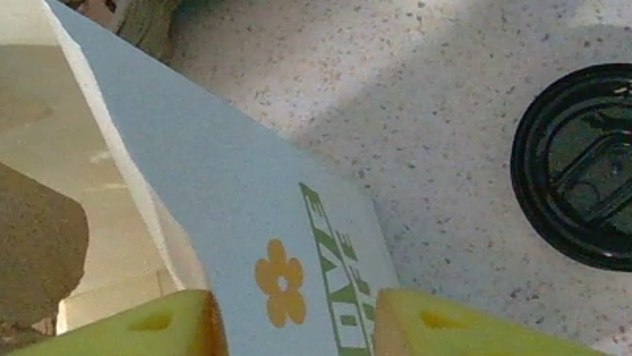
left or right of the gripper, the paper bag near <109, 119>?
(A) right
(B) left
B
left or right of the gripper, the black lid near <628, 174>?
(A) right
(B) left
A
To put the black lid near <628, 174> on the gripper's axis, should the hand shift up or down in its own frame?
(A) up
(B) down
B
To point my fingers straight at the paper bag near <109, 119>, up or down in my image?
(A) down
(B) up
B
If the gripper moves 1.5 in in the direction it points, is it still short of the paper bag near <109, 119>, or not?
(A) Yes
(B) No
B
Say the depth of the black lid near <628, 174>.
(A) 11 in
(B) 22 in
A
